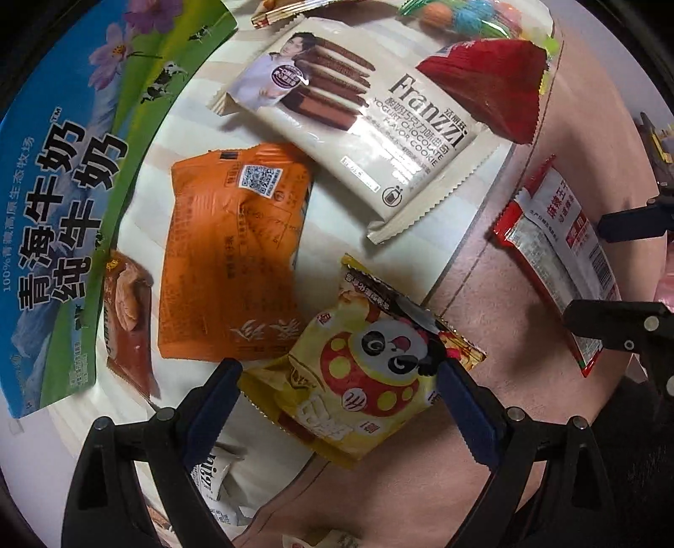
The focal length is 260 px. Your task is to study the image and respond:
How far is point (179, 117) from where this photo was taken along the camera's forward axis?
0.543 feet

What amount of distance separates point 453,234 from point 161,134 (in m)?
0.268

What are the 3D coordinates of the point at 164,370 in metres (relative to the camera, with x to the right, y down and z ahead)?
(-0.167, 0.081, 0.199)

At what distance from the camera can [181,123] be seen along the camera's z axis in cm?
16.6

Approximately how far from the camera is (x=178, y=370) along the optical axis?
197mm

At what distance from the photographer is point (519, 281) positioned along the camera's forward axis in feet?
0.522

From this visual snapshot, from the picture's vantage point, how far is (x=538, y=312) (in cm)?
15.9

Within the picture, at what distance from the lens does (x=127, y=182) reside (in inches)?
6.70

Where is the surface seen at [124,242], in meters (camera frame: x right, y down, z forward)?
(-0.208, -0.043, 0.185)

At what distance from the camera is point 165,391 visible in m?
0.202

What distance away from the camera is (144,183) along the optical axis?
0.177m

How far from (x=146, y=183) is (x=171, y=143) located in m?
0.043

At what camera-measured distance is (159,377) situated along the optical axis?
0.657ft

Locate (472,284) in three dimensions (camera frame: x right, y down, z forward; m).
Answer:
(0.093, -0.001, 0.164)
